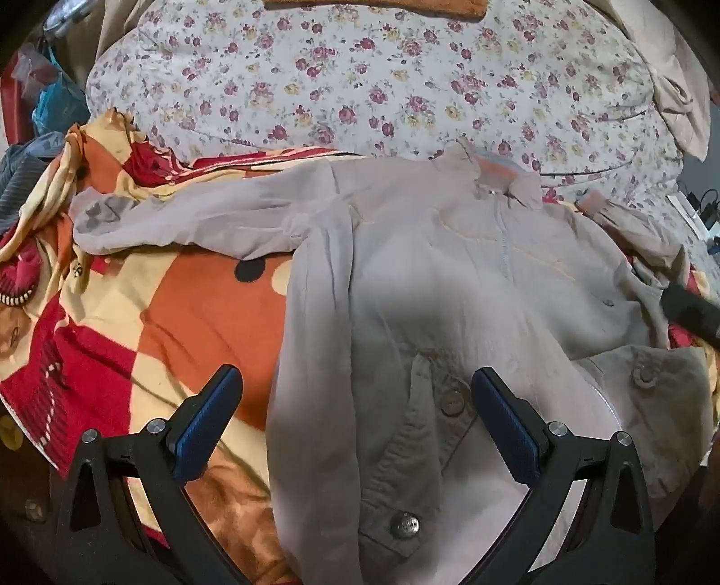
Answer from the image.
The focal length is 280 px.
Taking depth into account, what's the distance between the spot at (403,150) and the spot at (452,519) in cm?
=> 44.0 centimeters
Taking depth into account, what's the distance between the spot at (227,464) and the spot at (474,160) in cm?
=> 45.3 centimeters
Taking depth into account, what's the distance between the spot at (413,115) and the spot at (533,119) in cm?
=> 21.9 centimeters
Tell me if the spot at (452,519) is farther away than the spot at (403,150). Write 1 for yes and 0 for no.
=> 0
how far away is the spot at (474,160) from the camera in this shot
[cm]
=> 35.4 centimeters
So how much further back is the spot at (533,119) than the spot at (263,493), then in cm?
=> 21.0 centimeters
